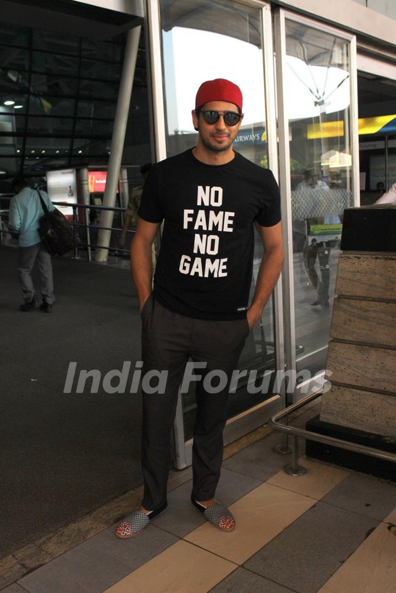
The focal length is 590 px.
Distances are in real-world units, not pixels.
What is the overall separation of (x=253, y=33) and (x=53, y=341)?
151 inches

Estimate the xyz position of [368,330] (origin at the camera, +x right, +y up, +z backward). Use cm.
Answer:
(97, -19, -334)

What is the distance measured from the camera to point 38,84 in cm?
2312

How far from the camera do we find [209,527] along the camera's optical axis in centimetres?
288

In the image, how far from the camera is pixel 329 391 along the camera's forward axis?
3508mm

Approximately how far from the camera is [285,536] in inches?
109

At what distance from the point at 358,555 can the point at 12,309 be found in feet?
20.5

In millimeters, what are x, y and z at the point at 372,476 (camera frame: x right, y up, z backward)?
(1000, -1038, -3371)

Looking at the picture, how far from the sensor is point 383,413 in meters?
3.32

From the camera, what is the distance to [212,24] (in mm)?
3635

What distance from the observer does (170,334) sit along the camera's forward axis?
2.71 m

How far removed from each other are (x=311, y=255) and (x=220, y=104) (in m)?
2.34

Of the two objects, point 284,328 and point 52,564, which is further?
point 284,328

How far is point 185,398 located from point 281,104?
2107 mm

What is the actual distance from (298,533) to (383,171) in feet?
50.9

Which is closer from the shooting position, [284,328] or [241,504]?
[241,504]

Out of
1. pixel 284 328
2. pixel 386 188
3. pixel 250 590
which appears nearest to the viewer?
pixel 250 590

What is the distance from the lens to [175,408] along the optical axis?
9.76ft

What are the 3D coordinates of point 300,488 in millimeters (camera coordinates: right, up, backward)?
(566, -1067, -3256)

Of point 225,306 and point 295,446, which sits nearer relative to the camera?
point 225,306

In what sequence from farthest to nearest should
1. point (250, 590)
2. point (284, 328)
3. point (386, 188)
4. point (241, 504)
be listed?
point (386, 188) > point (284, 328) > point (241, 504) > point (250, 590)

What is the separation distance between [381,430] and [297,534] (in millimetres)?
872

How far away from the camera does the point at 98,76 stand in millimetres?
24391
